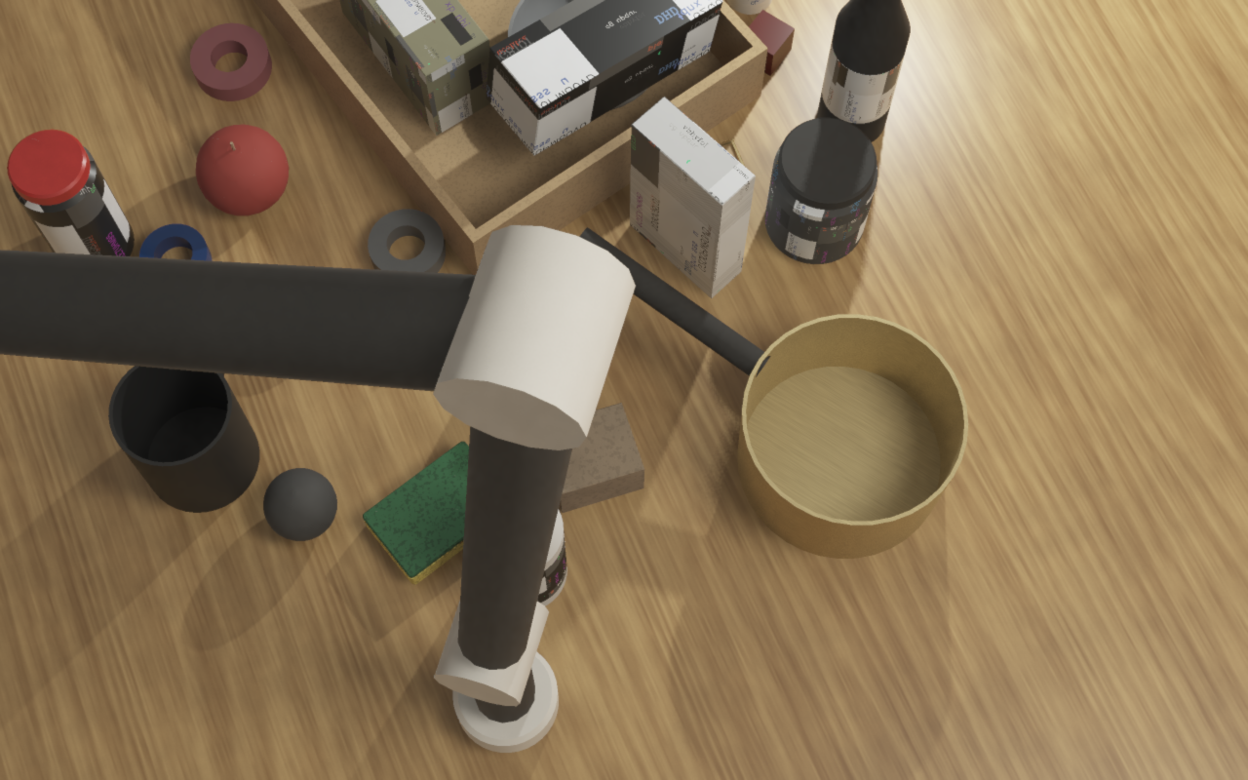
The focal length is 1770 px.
Estimate depth: the mug seen at (180,430). (in m) No need to be exact. -> 1.4
Estimate depth: the jar seen at (67,196). (in m) No need to be exact. -> 1.4
Estimate depth: the sponge seen at (424,516). (in m) No need to be exact. -> 1.4
Estimate depth: the spot at (372,639). (in m) No need to be exact. -> 1.4
Estimate depth: the spot at (316,666). (in m) No need to be exact. -> 1.4
Estimate depth: the spot at (557,704). (in m) No need to be exact. -> 1.3
